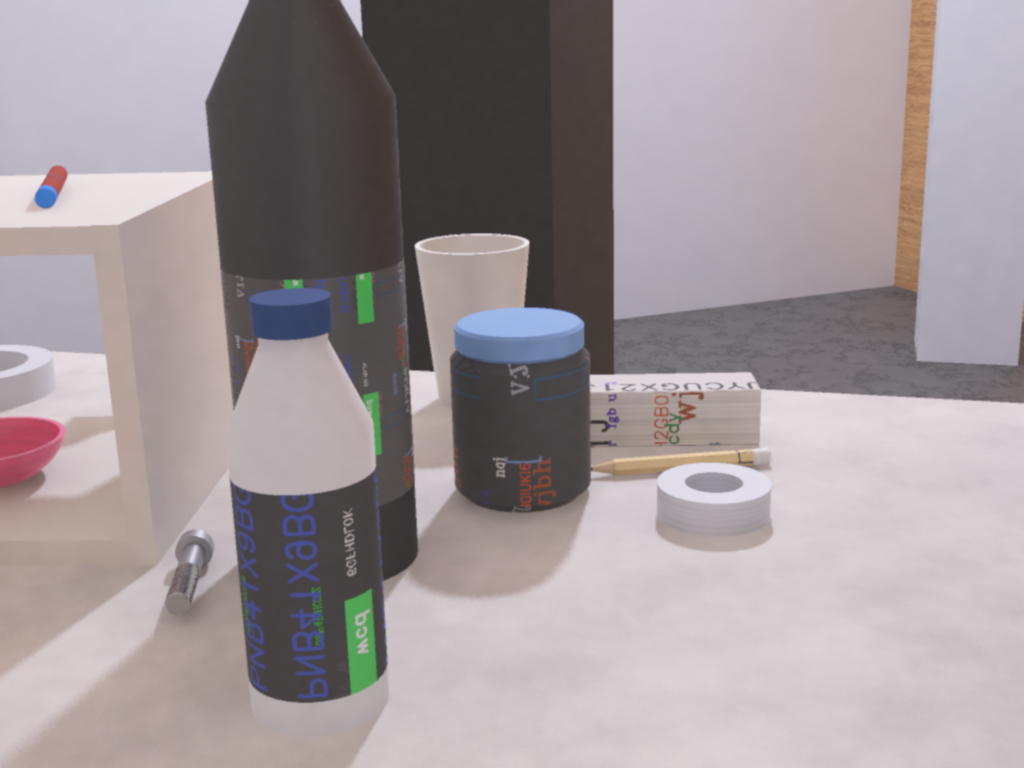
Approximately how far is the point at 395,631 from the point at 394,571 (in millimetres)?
59

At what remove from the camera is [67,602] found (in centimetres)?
61.1

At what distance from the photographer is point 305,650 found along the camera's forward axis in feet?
1.578

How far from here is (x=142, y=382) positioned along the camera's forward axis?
63.1 centimetres

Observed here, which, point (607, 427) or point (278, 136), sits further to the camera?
point (607, 427)

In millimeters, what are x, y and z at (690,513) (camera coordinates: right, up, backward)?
(94, -69, -668)

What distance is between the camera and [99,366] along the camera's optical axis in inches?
40.45

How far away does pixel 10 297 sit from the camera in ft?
11.320

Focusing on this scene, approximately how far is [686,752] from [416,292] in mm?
1837

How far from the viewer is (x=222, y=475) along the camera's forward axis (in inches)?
30.44

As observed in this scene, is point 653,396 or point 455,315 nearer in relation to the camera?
point 653,396

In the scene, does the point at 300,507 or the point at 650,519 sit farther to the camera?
the point at 650,519

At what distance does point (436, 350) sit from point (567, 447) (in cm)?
21.5

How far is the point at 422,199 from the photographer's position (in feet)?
7.279

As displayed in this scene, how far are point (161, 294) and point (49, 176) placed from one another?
0.367ft

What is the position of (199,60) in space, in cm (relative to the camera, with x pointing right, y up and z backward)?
(-86.1, 89.1, -347.7)

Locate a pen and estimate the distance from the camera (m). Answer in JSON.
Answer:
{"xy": [51, 187], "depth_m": 0.667}

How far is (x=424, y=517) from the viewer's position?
2.306ft
